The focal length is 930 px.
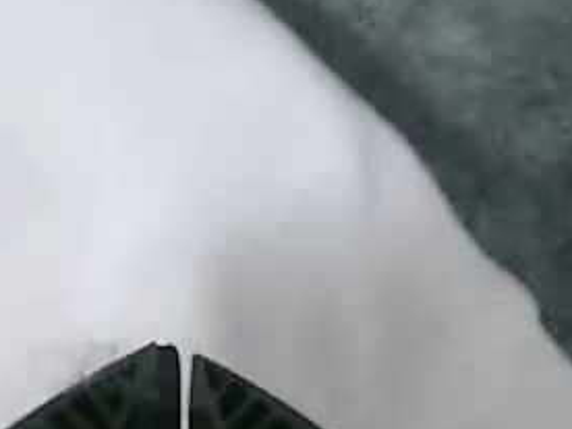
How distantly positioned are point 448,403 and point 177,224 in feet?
0.185

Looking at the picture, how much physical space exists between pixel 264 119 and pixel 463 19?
3.4cm

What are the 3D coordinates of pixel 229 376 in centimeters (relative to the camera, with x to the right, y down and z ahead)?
(-0.8, 2.1, 12.2)

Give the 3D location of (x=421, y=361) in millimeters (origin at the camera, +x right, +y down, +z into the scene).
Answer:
(23, 25, 158)

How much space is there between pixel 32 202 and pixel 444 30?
6.8 cm

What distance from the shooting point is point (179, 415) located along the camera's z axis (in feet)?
0.401

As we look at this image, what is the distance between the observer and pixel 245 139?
14.3 centimetres

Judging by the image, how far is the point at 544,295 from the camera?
6.33 inches

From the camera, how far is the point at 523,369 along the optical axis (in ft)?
0.537

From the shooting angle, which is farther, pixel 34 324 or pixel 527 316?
pixel 527 316

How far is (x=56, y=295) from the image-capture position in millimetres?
140

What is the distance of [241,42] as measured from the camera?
0.139 metres

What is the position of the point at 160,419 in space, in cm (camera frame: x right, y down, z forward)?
(-1.6, 2.6, 11.9)

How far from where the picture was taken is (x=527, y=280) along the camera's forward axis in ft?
0.523

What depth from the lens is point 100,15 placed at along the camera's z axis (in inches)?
5.31

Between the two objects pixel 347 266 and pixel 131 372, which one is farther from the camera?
pixel 347 266

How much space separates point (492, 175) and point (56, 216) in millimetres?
70

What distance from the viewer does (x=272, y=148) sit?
0.472ft

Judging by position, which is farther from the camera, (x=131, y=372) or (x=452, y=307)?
(x=452, y=307)

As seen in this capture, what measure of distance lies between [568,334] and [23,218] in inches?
3.70
